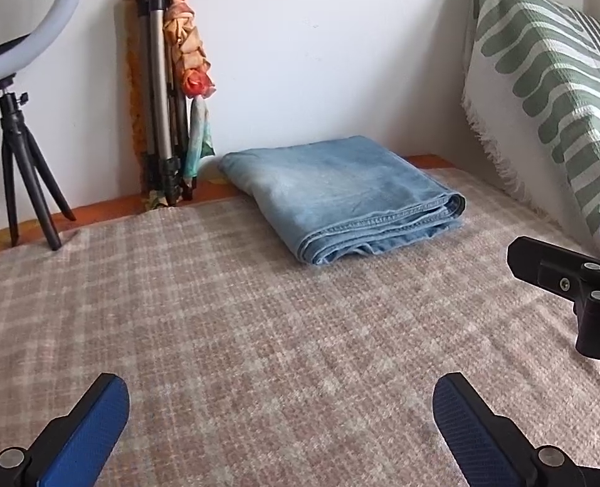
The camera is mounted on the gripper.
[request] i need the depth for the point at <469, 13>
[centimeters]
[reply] I'd say 61.5 cm.
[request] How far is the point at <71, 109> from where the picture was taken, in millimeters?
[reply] Its depth is about 446 mm.
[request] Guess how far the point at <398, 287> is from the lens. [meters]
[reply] 0.378 m, roughly.
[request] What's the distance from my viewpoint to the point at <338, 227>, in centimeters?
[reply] Its depth is about 40.3 cm.
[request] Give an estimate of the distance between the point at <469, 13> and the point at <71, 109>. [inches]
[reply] It's about 28.5 in.
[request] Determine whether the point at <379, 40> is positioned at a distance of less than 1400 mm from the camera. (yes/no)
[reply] yes
